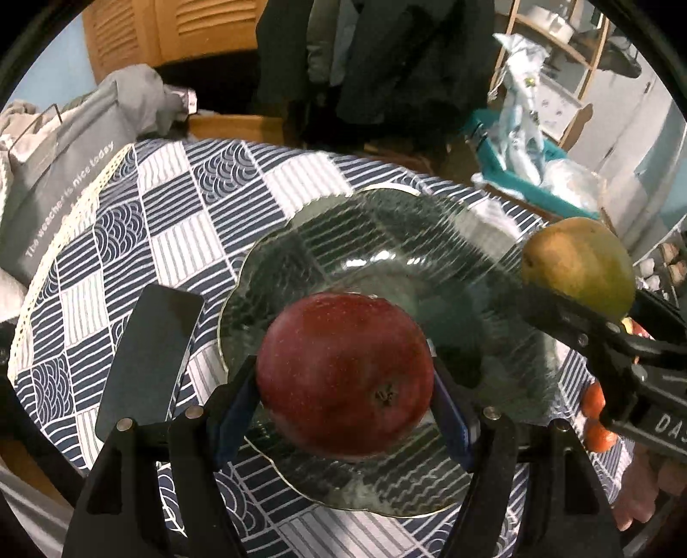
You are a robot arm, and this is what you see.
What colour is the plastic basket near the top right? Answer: The basket is teal.
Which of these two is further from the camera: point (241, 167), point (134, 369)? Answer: Point (241, 167).
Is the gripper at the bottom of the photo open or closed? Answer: The gripper is partly open, with its fingers on either side of a round fruit.
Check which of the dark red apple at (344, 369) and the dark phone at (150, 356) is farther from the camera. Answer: The dark phone.
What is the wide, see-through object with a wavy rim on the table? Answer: A glass bowl
